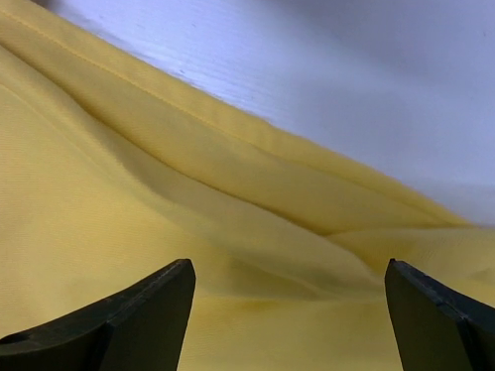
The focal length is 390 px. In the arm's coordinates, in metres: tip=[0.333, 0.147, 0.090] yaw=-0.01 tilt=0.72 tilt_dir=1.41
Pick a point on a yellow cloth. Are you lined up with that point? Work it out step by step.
Yellow cloth: at (113, 171)
Where the gripper would land if it went straight down: (272, 233)
Error right in the image ≈ -0.084 m
Error up in the image ≈ 0.035 m
Image right, in the arm's axes = (cos(yaw), sin(yaw)) = (cos(-0.01), sin(-0.01)) = (1.000, -0.010)
Image up, in the arm's axes = (-sin(yaw), cos(yaw)) = (0.010, 1.000)
Move = error right * image right + error up * image up = -0.084 * (1.000, -0.010) + 0.035 * (0.010, 1.000) = (-0.084, 0.036) m
Goal = tip + move = (0.333, 0.147) + (-0.084, 0.036) = (0.249, 0.183) m
Distance to move = sqrt((-0.084)^2 + 0.036^2) = 0.091 m
Lined up (within 0.02 m)? 0.091 >= 0.02, so no
